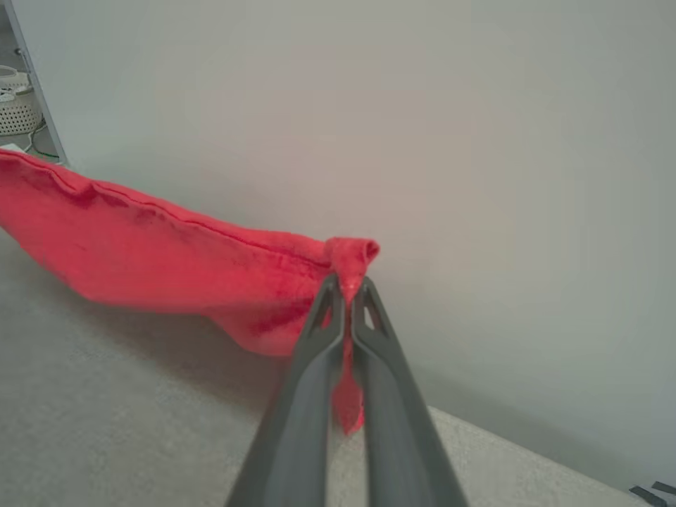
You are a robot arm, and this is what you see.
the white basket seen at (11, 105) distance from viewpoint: 113.3 centimeters
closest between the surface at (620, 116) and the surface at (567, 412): the surface at (620, 116)
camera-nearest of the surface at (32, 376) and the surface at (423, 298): the surface at (32, 376)
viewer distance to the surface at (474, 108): 30.1 centimeters
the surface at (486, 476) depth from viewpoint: 27.7 centimeters
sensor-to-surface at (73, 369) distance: 27.0 centimeters
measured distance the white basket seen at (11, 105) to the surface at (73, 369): 139.5 centimeters
